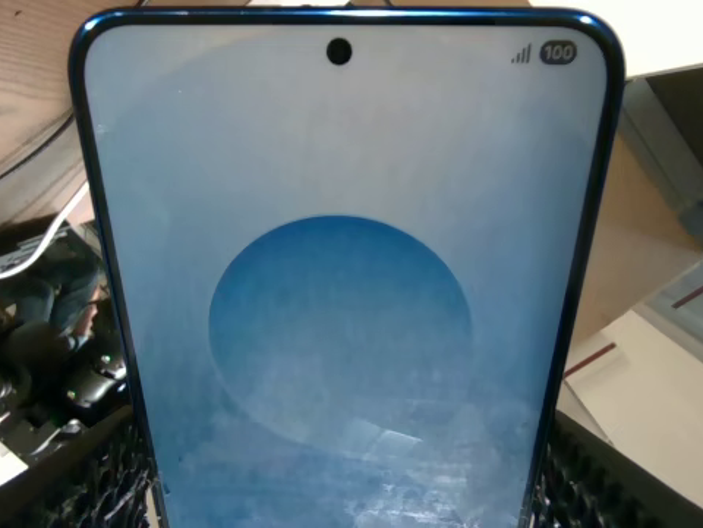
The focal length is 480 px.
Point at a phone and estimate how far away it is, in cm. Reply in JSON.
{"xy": [344, 154], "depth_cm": 6.8}
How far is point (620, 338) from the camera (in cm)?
314.2
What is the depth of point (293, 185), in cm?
6.9
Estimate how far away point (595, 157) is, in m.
0.066
